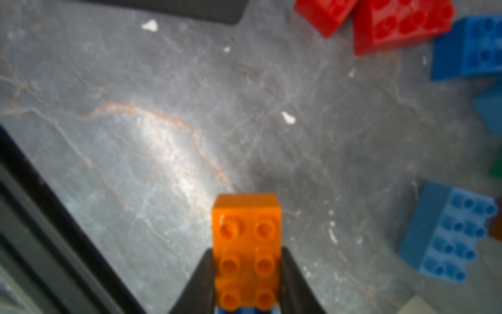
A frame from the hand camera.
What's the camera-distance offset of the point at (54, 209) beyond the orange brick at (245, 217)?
Something like 65mm.
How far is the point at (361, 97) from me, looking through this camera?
The point at (361, 97) sits about 131mm away.
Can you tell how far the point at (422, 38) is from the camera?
Looks like 114mm.
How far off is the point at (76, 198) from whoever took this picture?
I'd estimate 142mm.
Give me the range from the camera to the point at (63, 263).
Roughly 149mm.
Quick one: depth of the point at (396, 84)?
Estimated at 130mm.
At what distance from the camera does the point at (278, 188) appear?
Looks like 140mm.
